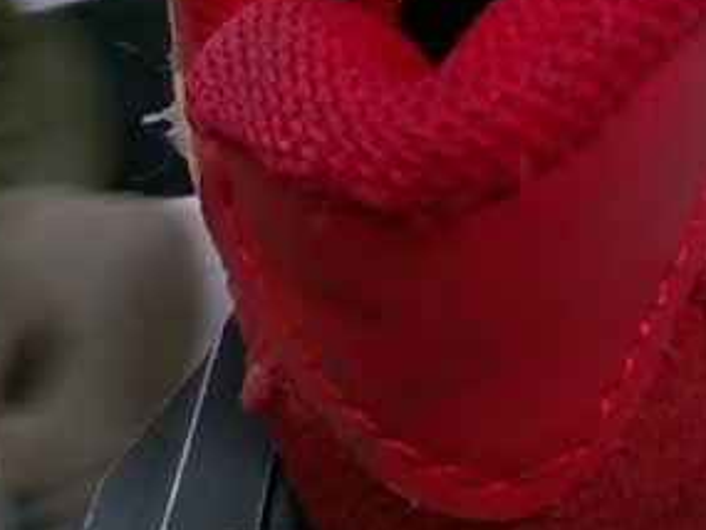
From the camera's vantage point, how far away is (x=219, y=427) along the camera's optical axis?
0.074 m

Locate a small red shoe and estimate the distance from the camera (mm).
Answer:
[481,184], 54 mm

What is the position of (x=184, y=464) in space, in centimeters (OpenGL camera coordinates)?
(-1.2, -1.5, -7.2)

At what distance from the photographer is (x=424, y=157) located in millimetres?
54

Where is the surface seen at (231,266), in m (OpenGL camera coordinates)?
(-0.008, 0.000, -0.064)

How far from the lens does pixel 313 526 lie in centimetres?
7.2

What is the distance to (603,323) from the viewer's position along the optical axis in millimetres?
57

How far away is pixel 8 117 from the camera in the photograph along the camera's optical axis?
93.5 centimetres

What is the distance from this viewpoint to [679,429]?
63mm

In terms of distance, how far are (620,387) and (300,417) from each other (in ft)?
0.072

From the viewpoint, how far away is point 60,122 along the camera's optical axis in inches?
36.84

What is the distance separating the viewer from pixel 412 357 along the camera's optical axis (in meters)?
0.058

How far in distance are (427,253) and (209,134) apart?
0.61 inches

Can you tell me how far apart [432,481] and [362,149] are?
2.1 cm
